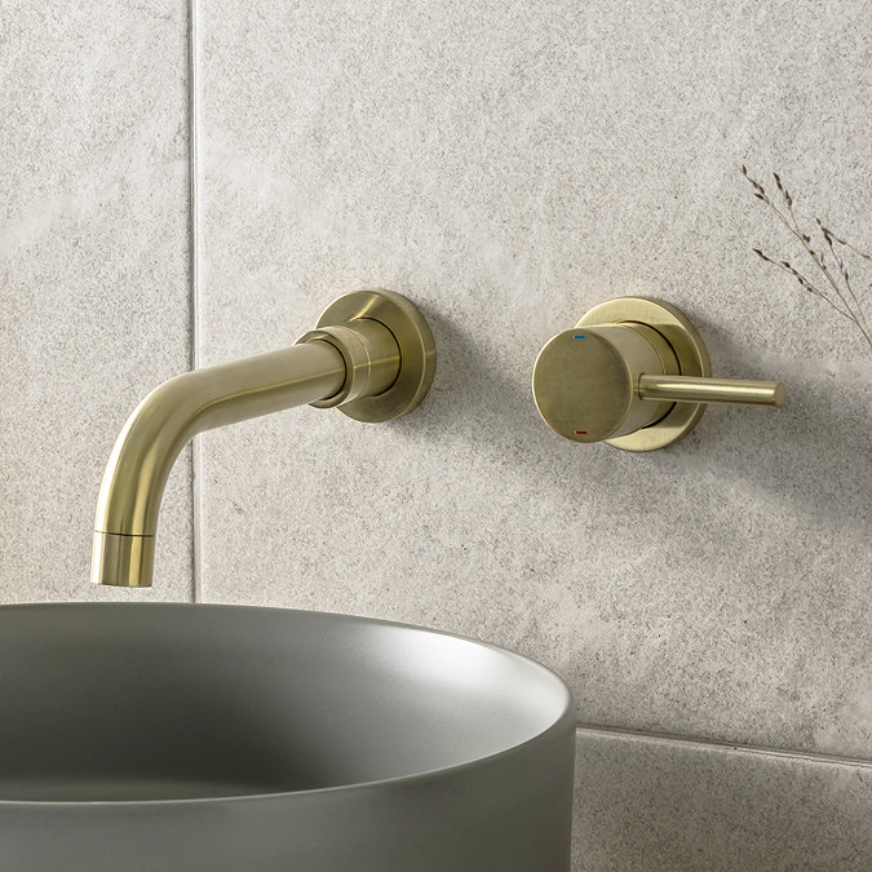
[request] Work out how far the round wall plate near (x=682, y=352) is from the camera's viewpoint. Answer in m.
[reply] 0.703 meters.
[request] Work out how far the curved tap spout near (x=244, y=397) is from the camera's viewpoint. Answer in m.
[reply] 0.667 meters.
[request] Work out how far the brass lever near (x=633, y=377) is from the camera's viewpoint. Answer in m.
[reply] 0.673 meters.
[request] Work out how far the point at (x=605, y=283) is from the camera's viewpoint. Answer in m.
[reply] 0.724 meters.
